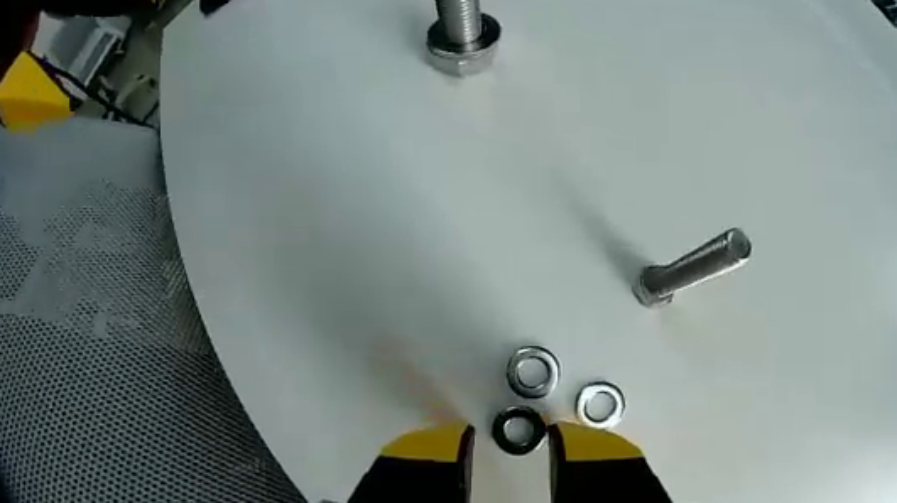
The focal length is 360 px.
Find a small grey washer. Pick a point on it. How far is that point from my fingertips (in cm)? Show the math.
Where the fingertips would meet: at (529, 415), depth ≈ 12.8 cm
Small grey washer: at (529, 353), depth ≈ 12.9 cm
Ahead = object depth - fingertip depth = 12.9 - 12.8 = 0.1 cm
Right of the fingertips ≈ 0.0 cm
Down from the fingertips ≈ -2.5 cm
Distance = sqrt(ahead^2 + right^2 + down^2) = sqrt(0.1^2 + 0.0^2 + (-2.5)^2) = 2.5 cm
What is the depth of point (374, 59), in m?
0.163
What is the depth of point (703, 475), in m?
0.116
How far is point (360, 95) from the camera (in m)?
0.157
